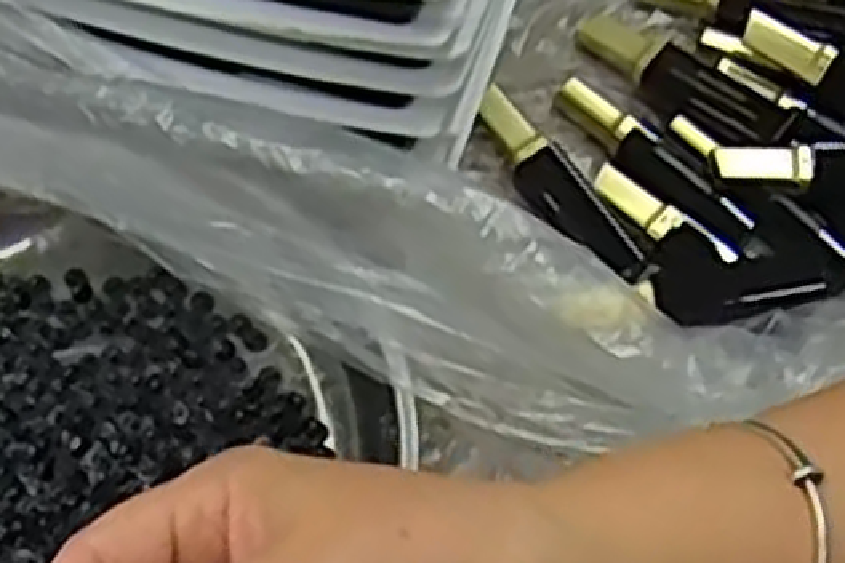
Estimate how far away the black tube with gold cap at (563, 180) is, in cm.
42.3
